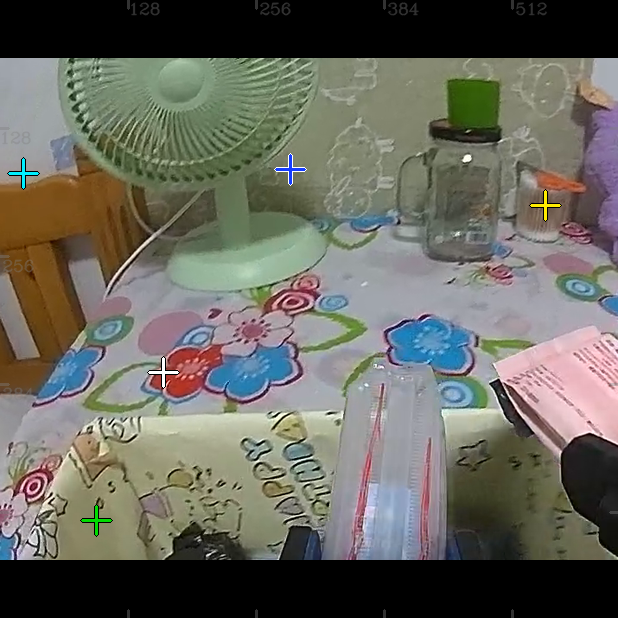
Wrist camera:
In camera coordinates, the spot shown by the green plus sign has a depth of one hundred ninety-one millimetres.
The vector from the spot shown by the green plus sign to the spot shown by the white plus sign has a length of two hundred eighteen millimetres.
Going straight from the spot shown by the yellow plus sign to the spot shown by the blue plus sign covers three hundred three millimetres.
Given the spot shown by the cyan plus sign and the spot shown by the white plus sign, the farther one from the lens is the spot shown by the cyan plus sign.
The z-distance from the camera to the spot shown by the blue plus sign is six hundred forty-three millimetres.
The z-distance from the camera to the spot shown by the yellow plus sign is five hundred fifty-one millimetres.
